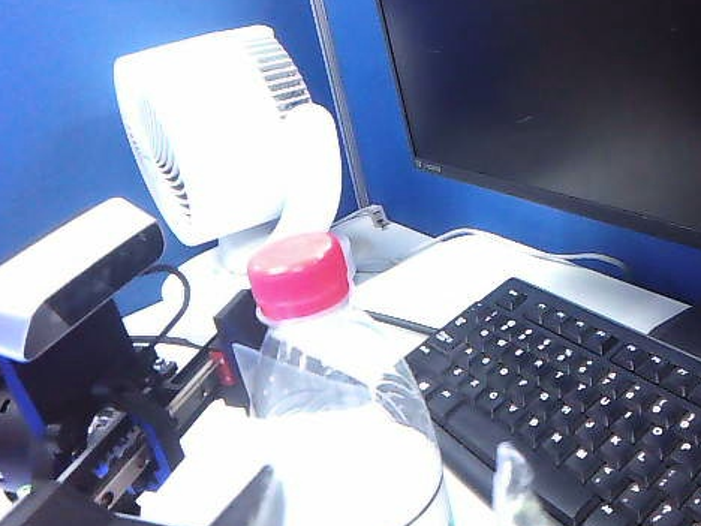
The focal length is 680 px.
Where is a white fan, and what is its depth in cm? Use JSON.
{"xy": [235, 149], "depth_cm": 63.0}
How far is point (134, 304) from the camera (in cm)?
82.2
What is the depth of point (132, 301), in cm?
82.0
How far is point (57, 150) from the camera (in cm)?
73.8
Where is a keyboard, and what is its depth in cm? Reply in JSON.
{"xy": [668, 459], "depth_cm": 37.4}
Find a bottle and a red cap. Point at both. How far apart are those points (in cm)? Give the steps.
Bottle: pixel (339, 406), depth ≈ 22.4 cm
Red cap: pixel (298, 271), depth ≈ 23.0 cm
Difference across the image ≈ 4.6 cm
Depth difference = 23.0 - 22.4 = 0.6 cm
Distance = sqrt(difference across the image^2 + depth difference^2) = sqrt(4.6^2 + 0.6^2) = 4.6 cm
